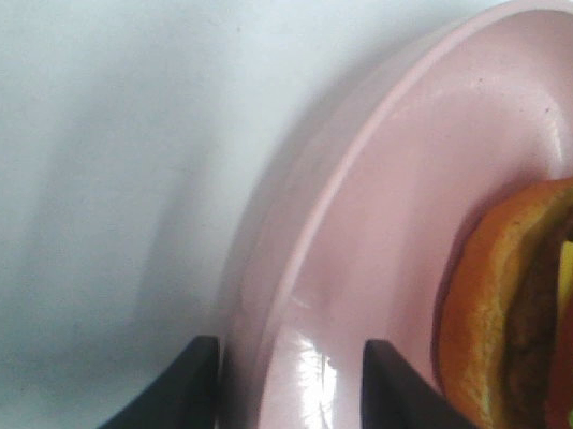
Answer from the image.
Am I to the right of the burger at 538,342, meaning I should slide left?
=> No.
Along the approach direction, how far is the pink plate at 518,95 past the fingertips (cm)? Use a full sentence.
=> Moving straight along its axis, the tool tip reaches the level of the pink plate at 518,95 after 8.1 centimeters.
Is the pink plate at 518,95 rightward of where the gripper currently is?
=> Yes.
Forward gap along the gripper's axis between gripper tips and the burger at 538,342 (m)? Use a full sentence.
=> Only counting the approach direction, the burger at 538,342 is forward of the fingertip plane by 0.026 meters.
